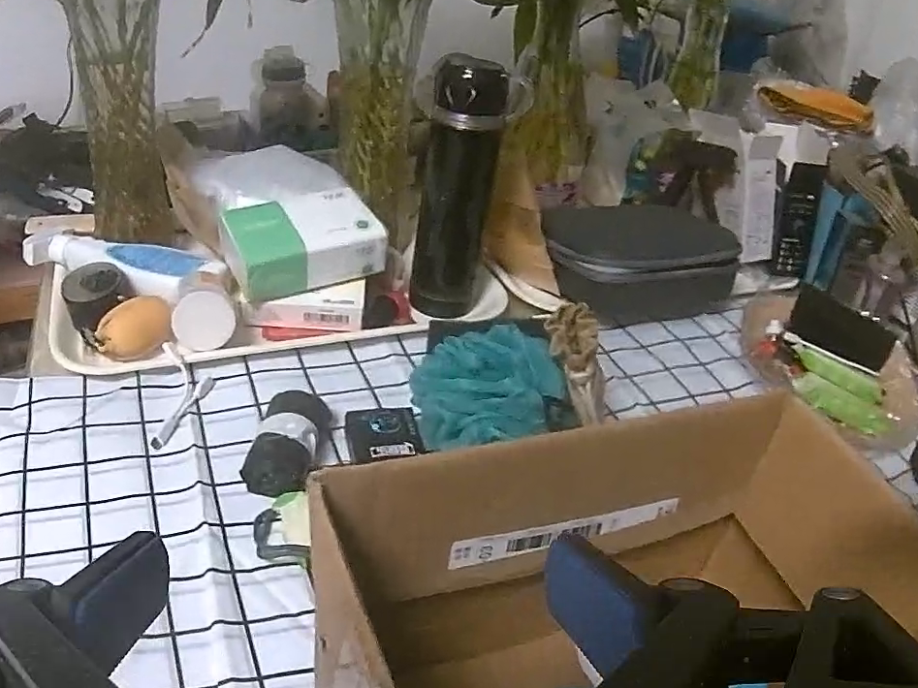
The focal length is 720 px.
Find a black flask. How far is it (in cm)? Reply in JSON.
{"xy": [457, 200], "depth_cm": 61.7}
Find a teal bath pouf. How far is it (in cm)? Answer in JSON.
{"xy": [486, 384], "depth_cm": 45.0}
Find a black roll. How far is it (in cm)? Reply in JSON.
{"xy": [289, 439], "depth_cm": 48.8}
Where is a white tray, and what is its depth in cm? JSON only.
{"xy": [132, 355], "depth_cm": 58.5}
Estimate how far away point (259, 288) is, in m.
0.610
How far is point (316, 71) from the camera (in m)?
1.132
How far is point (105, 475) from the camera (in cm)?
49.0
